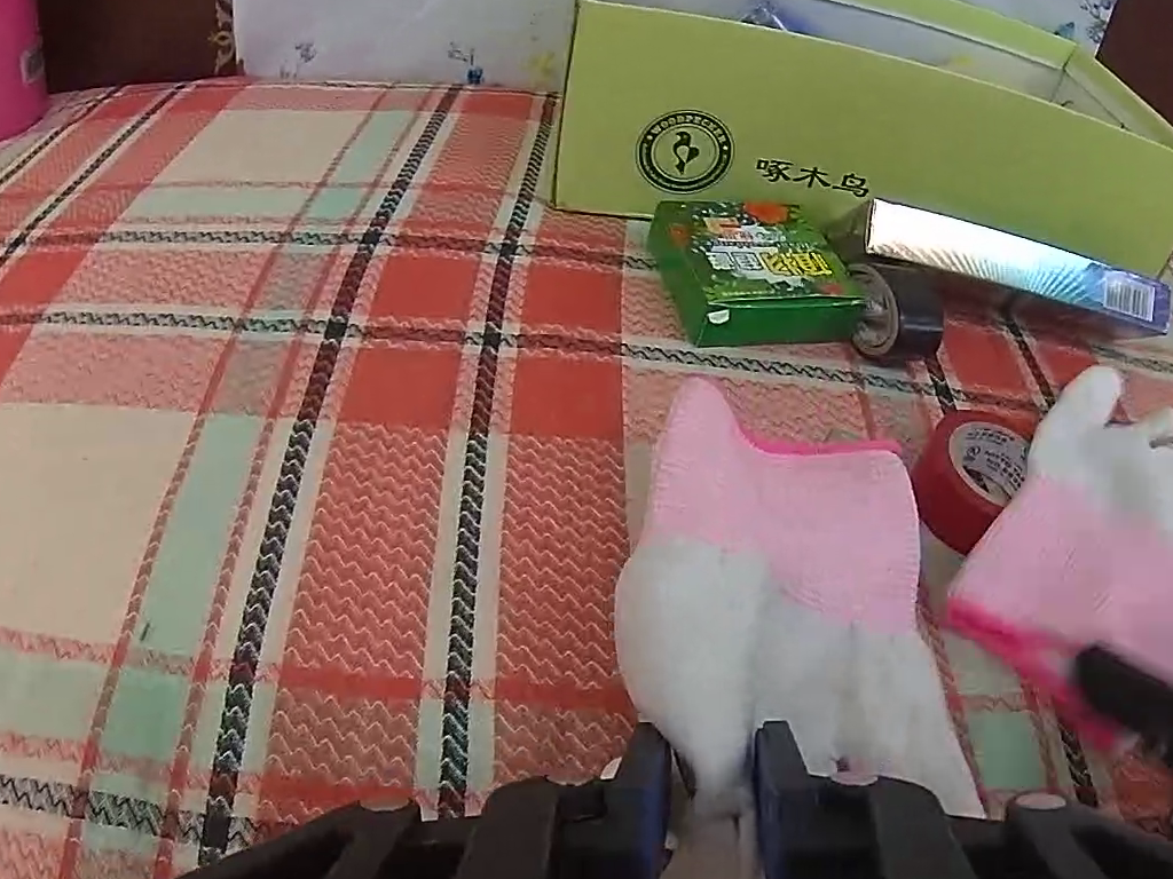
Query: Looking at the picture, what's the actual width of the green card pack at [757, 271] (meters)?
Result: 0.066
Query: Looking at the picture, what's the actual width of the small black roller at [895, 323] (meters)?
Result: 0.028
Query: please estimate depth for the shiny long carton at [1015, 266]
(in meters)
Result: 0.301
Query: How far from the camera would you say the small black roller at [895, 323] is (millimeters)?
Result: 271
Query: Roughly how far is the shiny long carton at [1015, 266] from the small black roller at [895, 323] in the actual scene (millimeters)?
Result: 72
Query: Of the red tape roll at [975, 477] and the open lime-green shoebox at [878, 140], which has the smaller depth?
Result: red tape roll
